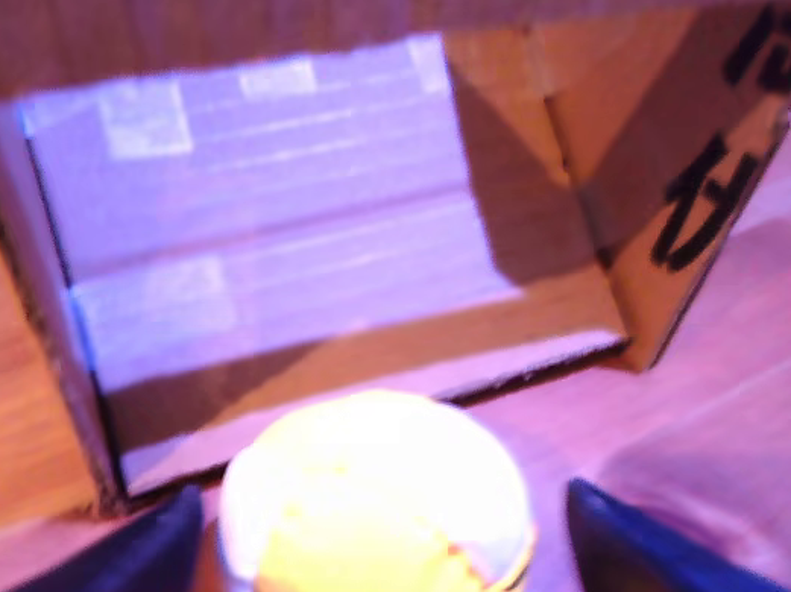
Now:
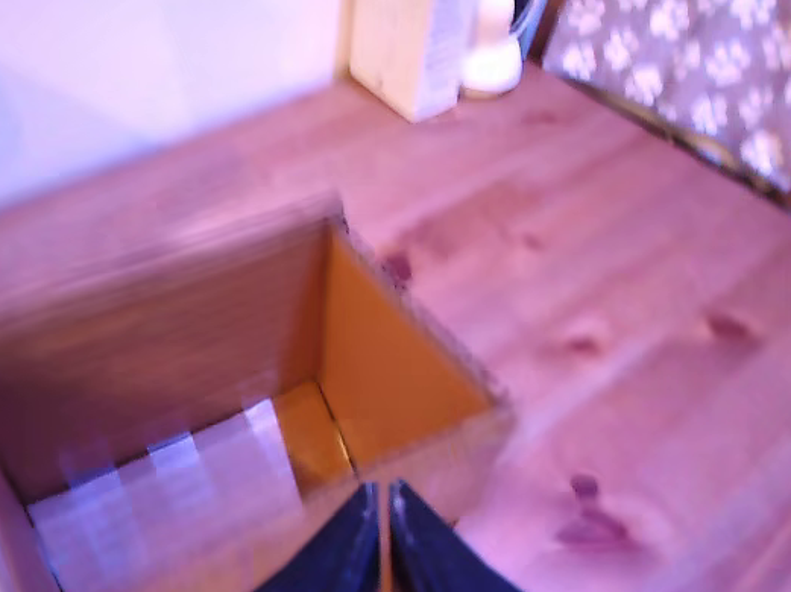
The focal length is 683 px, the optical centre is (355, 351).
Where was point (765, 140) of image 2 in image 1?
out of view
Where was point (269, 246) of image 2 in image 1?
out of view
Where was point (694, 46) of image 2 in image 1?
out of view
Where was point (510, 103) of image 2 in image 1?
out of view
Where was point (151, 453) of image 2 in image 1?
[234, 77]
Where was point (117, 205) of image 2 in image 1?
out of view
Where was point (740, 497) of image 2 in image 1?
out of view
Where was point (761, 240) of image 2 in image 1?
out of view
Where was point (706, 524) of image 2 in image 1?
out of view
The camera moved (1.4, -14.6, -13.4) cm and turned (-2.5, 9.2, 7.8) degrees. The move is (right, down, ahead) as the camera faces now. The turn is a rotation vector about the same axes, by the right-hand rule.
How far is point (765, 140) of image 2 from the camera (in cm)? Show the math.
In image 1: out of view, so can't triangulate
Depth: about 56.5 cm
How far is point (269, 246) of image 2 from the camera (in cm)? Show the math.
In image 1: out of view, so can't triangulate
Depth: about 25.0 cm
